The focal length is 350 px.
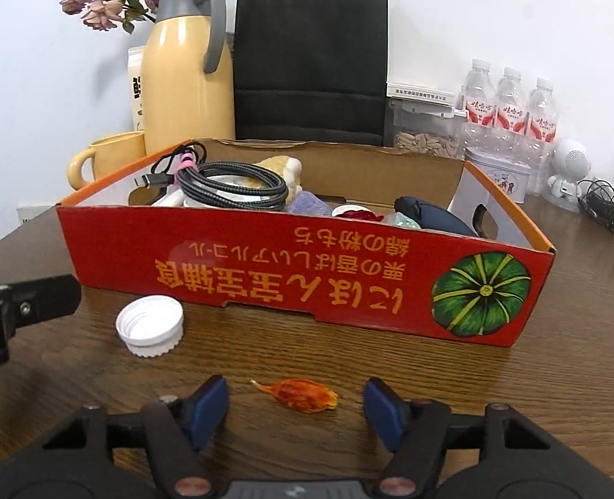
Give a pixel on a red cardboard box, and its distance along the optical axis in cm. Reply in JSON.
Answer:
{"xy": [249, 268], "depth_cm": 19.6}

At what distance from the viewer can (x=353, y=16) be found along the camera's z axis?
44.7 cm

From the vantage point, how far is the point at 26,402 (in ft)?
0.44

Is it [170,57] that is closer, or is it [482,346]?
[482,346]

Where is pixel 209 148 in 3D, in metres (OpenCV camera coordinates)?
(-0.115, -0.125, 0.400)

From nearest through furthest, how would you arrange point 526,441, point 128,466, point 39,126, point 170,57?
point 526,441
point 128,466
point 170,57
point 39,126

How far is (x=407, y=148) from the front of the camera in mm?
508

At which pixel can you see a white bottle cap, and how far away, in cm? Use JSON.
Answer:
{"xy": [151, 325], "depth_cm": 18.0}

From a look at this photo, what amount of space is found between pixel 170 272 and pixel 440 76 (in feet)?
1.91

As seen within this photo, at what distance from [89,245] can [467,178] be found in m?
0.35

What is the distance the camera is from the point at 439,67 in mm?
544

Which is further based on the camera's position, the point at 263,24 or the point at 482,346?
the point at 263,24

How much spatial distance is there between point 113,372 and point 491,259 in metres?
0.21

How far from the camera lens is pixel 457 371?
0.572 feet

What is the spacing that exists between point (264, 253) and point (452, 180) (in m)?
0.27

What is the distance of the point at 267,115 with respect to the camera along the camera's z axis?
1.815 ft

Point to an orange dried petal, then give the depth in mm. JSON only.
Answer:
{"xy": [301, 395], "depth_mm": 148}

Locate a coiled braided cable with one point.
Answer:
(231, 186)

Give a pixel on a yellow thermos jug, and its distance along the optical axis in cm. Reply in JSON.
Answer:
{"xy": [186, 71], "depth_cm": 40.7}

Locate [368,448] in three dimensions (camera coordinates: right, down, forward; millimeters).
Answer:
(28, 85, 133)

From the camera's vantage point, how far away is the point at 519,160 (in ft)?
1.71

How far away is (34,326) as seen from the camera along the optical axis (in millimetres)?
192

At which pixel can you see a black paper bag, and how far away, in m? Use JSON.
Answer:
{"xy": [313, 57], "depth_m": 0.497}
